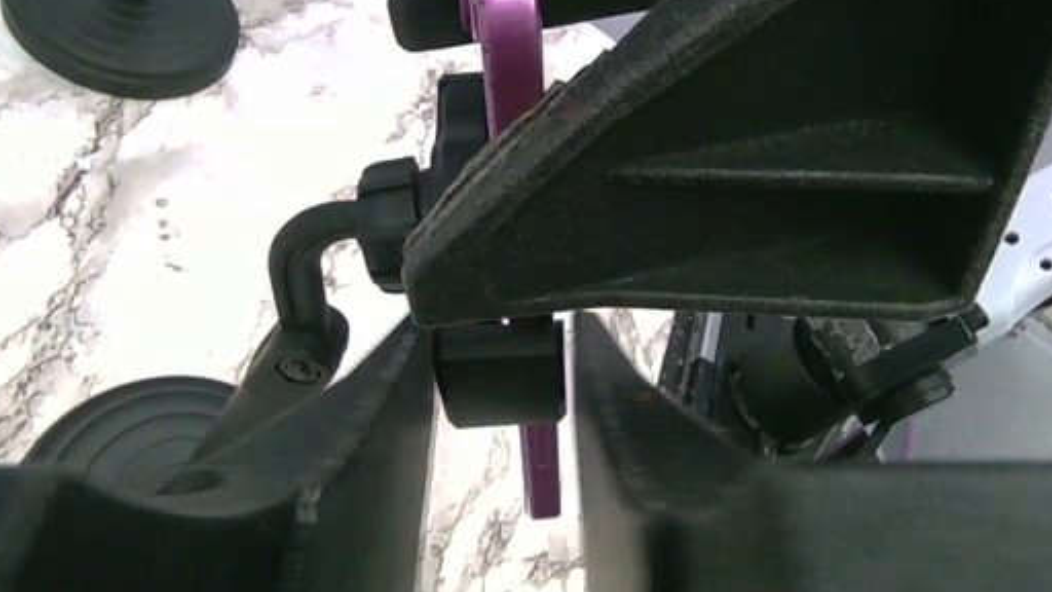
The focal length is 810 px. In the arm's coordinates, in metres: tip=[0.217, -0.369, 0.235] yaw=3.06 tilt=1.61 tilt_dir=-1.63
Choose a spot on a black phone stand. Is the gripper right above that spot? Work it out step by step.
Black phone stand: pixel (107, 7)
Going straight down, the gripper lands at: (504, 330)
Gap right in the picture ~ -0.139 m
Gap up in the picture ~ 0.268 m
Picture right, in the arm's axes = (cos(yaw), sin(yaw)) = (cos(3.06), sin(3.06)) = (-0.997, 0.082)
Picture up, in the arm's axes = (-sin(yaw), cos(yaw)) = (-0.082, -0.997)
Move = gap right * picture right + gap up * picture up = -0.139 * (-0.997, 0.082) + 0.268 * (-0.082, -0.997) = (0.117, -0.279) m
Goal = tip + move = (0.217, -0.369) + (0.117, -0.279) = (0.334, -0.648) m
Distance to move = sqrt(0.117**2 + (-0.279)**2) = 0.303 m
Lined up (within 0.02 m)? 0.303 >= 0.02, so no
